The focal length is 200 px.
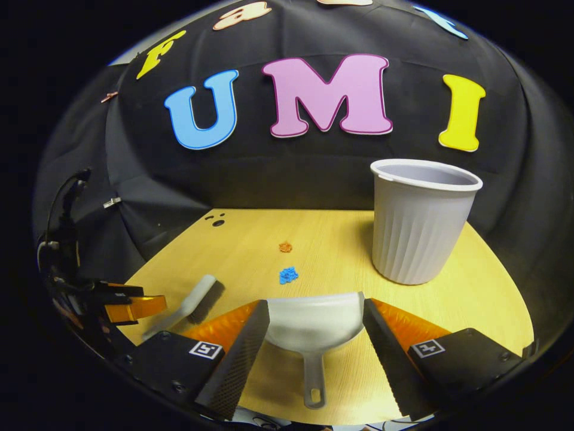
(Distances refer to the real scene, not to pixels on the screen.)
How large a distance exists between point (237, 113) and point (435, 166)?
0.600 meters

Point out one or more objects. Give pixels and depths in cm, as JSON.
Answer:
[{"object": "white bin", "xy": [419, 221], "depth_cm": 25.6}, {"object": "black cloth wall", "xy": [290, 173], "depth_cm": 63.1}]

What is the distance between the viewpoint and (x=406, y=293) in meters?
0.315

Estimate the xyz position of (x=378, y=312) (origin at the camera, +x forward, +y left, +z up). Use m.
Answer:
(0.109, -0.063, -0.079)

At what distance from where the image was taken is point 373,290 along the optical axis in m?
0.345

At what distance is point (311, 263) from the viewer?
18.12 inches

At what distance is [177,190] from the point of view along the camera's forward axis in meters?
0.751

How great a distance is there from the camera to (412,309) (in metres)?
0.272

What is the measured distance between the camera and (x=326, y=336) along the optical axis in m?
0.264

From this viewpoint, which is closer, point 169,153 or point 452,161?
point 452,161

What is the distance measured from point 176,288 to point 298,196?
524 millimetres

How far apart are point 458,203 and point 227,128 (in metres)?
0.652

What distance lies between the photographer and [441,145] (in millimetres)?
429

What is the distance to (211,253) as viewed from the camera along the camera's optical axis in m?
0.540

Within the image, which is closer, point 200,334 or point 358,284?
point 200,334

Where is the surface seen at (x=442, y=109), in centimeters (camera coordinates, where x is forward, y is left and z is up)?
(35.3, -46.1, 38.9)

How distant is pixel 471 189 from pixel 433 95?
0.432 m

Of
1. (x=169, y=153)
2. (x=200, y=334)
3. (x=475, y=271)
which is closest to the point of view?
(x=200, y=334)
